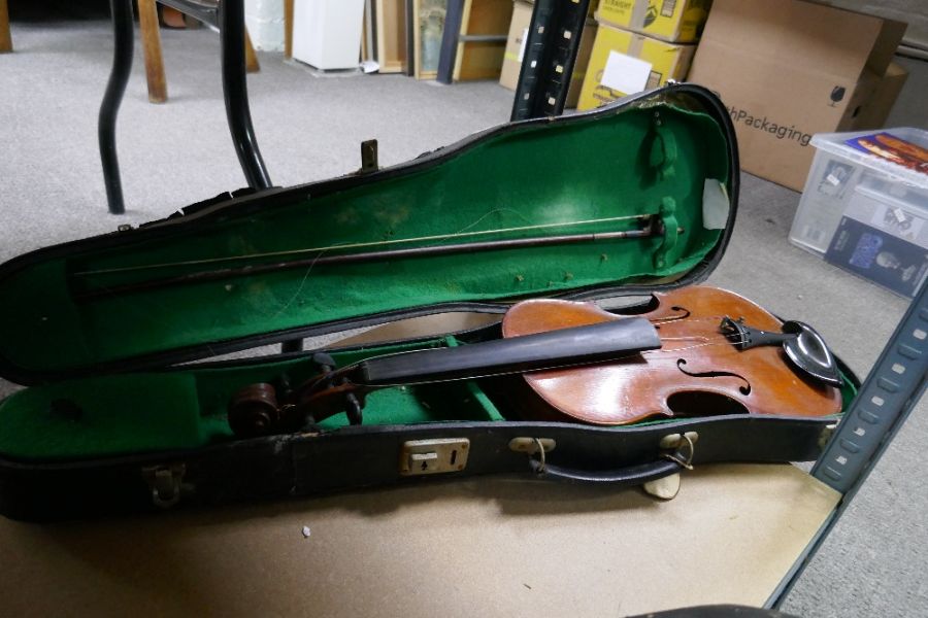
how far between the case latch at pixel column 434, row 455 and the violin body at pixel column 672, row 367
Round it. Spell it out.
Twenty-six centimetres

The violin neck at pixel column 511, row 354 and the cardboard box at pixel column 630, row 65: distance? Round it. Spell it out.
One hundred thirty-two centimetres

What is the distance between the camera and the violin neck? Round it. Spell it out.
Seventy-five centimetres

